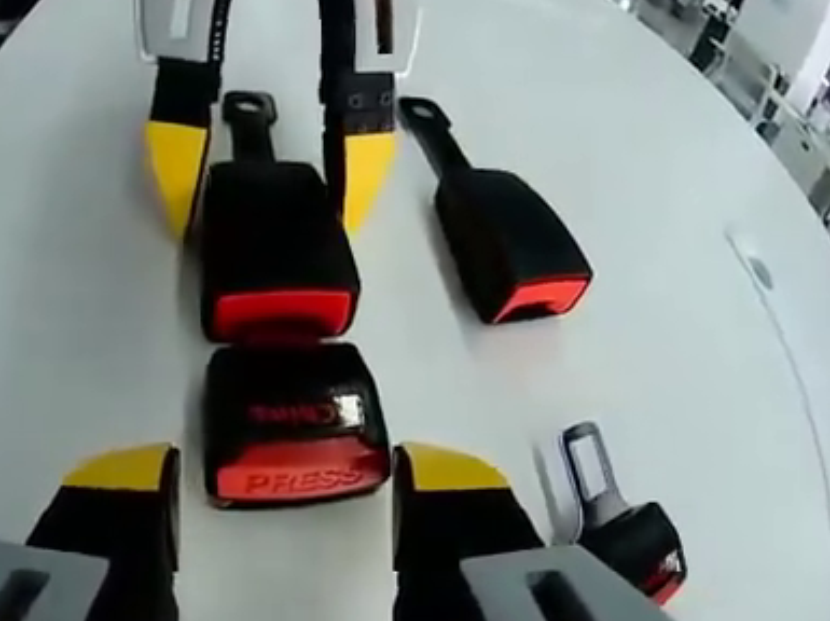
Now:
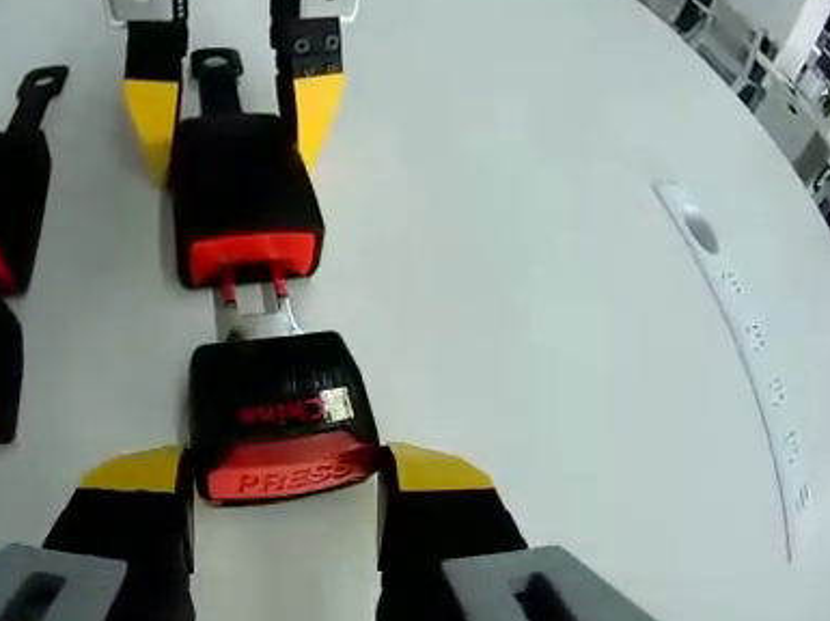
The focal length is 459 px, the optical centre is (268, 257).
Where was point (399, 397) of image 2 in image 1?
[623, 406]
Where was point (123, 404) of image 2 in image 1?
[451, 435]
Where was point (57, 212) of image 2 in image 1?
hidden
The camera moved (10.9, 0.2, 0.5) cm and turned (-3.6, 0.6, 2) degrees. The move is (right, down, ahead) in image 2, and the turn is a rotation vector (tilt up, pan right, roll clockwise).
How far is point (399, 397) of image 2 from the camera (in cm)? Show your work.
Match in image 1: (623, 406)
Lens distortion: too large to triangulate
Depth ≈ 14.6 cm
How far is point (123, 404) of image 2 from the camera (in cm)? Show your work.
Match in image 1: (451, 435)
Lens distortion: too large to triangulate
Depth ≈ 13.7 cm
